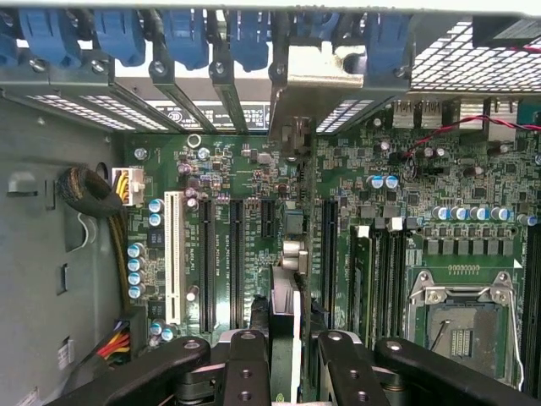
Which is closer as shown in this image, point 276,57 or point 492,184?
point 276,57

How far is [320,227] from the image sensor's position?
0.222 meters

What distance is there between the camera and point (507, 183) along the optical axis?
0.738 ft

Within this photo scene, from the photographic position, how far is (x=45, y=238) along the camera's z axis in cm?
15.3

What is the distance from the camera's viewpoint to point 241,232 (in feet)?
0.726

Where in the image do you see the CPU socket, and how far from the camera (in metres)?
(461, 317), 0.228 metres

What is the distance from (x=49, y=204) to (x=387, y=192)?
0.641ft

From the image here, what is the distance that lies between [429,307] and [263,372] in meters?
0.181

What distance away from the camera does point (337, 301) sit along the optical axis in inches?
8.92

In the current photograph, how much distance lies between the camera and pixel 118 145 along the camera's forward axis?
0.719 feet

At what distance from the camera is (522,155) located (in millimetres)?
224

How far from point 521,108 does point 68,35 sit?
248mm

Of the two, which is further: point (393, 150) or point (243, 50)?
point (393, 150)

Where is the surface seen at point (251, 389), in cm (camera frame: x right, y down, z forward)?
(-0.4, 4.2, 7.7)

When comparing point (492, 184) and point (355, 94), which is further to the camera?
point (492, 184)

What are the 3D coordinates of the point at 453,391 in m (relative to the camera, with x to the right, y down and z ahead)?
(0.045, 0.045, 0.081)

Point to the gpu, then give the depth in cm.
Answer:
(286, 317), 12.3 cm

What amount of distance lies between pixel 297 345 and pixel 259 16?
111 mm

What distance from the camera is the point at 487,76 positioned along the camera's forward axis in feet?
0.519
